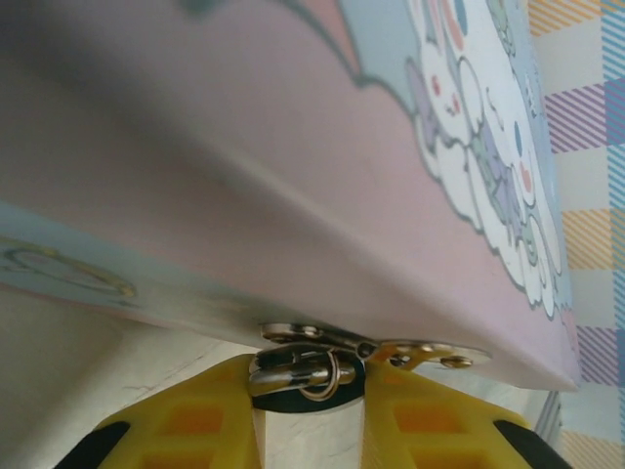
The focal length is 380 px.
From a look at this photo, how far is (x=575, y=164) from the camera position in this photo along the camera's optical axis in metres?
0.56

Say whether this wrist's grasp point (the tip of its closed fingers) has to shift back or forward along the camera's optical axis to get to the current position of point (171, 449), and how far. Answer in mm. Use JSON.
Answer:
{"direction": "back", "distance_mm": 36}

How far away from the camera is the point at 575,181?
1.854 ft

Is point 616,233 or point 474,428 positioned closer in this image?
point 474,428

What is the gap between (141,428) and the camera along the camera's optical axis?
61 millimetres

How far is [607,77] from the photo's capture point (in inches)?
20.84

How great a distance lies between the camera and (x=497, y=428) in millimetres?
60

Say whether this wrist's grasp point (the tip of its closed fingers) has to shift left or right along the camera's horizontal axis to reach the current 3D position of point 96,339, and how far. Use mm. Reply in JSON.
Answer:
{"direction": "left", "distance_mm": 54}

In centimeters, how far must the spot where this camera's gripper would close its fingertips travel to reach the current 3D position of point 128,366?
4.9

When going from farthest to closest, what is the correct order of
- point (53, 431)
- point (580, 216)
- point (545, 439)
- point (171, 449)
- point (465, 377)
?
point (580, 216) → point (545, 439) → point (465, 377) → point (53, 431) → point (171, 449)

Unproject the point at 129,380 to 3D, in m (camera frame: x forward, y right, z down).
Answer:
(0.102, -0.047, 0.039)

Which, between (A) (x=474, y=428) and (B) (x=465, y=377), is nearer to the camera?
(A) (x=474, y=428)

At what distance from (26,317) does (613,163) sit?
680 mm

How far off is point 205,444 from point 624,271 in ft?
2.21

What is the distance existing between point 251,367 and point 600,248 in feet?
2.13

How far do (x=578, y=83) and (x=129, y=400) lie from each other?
2.240 feet

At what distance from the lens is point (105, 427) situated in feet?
0.20

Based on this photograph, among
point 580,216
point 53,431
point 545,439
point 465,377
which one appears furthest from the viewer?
point 580,216

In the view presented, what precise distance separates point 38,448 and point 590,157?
68.3cm

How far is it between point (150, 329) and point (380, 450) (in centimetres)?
7.4

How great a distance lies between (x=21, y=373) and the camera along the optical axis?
84mm

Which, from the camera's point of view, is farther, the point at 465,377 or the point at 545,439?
the point at 545,439

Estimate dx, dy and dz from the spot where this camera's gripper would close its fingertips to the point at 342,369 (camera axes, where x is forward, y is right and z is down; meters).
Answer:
(-0.015, 0.006, -0.008)

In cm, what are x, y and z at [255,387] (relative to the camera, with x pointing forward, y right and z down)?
(7.3, -1.0, 2.9)

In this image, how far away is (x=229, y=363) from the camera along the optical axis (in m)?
0.09

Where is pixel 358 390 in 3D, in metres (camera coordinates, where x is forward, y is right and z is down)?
(0.081, 0.011, 0.033)

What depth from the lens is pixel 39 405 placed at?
0.283 feet
